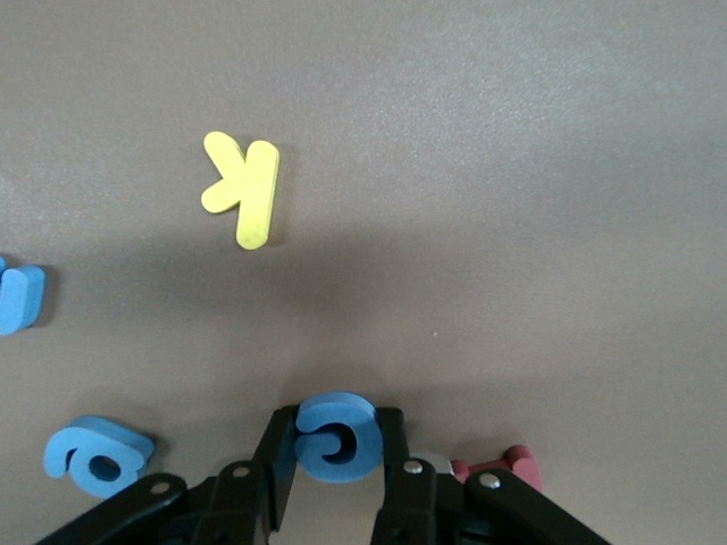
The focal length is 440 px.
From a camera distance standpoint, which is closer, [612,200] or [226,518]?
[226,518]

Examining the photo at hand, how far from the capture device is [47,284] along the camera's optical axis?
149 millimetres

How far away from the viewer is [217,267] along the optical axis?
14.7cm

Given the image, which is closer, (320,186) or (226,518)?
(226,518)

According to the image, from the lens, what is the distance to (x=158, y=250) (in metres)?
0.146

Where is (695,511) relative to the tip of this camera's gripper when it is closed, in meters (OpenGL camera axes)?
(0.135, -0.029, 0.000)

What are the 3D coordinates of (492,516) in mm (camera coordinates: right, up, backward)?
(29, -55, -99)

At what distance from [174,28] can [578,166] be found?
134mm

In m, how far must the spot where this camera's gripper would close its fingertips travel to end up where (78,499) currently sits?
0.100

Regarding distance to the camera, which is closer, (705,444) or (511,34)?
(511,34)

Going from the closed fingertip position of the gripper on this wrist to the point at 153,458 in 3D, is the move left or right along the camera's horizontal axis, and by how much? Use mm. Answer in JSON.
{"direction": "left", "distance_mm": 67}

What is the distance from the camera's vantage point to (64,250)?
0.146 meters

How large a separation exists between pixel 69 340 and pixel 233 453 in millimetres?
70

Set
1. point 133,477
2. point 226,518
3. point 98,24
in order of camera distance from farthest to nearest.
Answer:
point 133,477, point 98,24, point 226,518

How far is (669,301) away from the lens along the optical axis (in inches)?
5.86

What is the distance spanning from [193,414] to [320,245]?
0.077 m

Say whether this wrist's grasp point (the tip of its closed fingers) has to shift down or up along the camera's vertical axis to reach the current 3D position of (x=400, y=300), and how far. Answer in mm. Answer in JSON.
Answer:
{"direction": "up", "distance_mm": 51}

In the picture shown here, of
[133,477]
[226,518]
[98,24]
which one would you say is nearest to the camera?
[226,518]

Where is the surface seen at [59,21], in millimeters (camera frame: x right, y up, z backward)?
(-94, 77, -133)

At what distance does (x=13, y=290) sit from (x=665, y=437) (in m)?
0.231

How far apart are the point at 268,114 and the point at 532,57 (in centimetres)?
8.4

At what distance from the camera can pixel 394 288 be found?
148mm

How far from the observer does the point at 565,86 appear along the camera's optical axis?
0.447 ft

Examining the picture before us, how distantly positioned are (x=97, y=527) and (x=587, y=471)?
0.156 m

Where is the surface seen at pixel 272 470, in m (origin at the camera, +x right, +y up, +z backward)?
(-0.026, -0.055, -0.123)

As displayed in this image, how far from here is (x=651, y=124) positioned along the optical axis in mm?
138

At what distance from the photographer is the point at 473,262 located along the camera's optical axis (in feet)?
0.481
